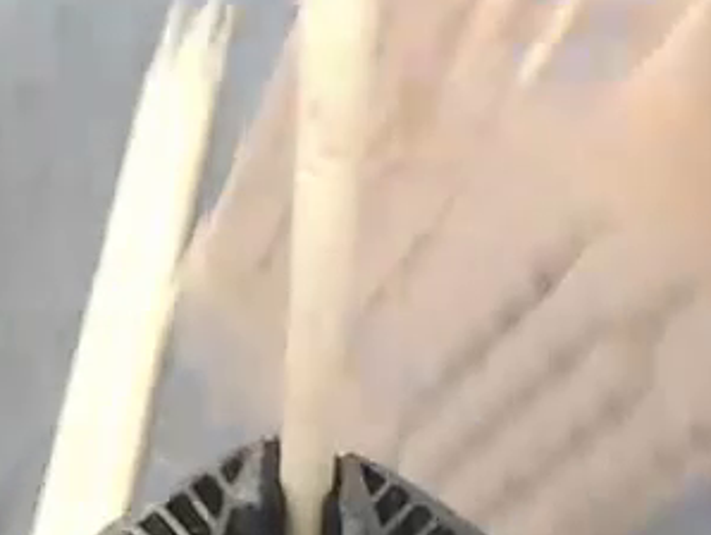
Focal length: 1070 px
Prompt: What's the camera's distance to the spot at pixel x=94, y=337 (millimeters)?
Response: About 288 millimeters from the camera.

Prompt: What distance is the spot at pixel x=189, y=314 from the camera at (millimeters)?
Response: Its depth is about 299 millimeters.

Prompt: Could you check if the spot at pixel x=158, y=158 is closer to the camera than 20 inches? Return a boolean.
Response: true

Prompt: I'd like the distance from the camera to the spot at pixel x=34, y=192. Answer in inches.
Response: Estimated at 11.6 inches.

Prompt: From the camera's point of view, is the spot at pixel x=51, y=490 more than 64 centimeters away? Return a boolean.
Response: false

